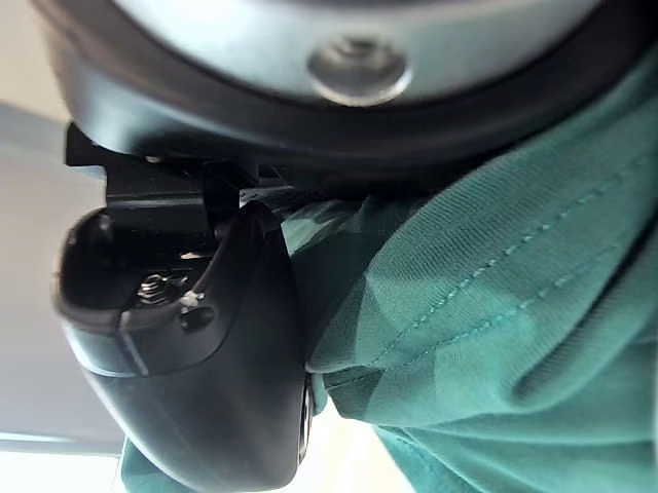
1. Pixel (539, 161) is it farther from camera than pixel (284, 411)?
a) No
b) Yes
a) No
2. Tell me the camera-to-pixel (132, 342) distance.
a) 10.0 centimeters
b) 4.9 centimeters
b) 4.9 centimeters
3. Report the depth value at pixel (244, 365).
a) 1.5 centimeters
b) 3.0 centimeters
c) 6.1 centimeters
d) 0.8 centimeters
c) 6.1 centimeters
